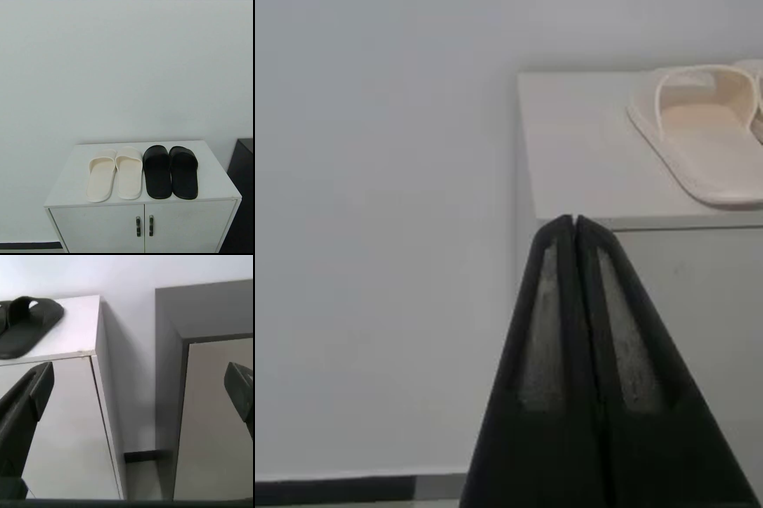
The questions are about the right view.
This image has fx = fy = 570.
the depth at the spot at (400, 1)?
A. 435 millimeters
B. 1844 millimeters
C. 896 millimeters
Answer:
A
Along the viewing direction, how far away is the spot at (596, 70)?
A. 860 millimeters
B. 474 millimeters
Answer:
B
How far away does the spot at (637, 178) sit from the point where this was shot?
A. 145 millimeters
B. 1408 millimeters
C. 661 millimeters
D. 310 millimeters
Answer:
D
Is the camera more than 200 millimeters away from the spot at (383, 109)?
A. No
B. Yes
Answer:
B
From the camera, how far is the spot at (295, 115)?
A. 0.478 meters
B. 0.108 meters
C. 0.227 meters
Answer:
A
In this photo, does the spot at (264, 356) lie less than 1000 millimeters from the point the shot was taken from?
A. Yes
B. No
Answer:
A
